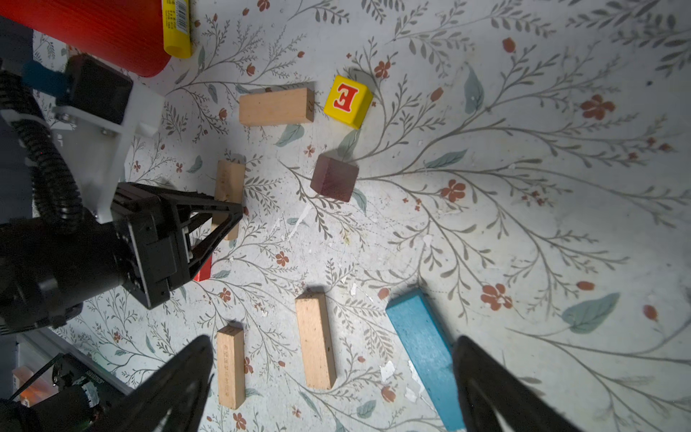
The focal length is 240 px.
Q1. If the blue plank @ (x=416, y=324) were moved to the other side of the tan plank @ (x=310, y=303), which way would it travel in the picture, left or right?
Options: right | left
A1. left

Q2. To tow the flowered table cover @ (x=516, y=206) closer to the centre of the photo, which side of it should the rope be tied to, left or right?
Options: right | left
A2. left

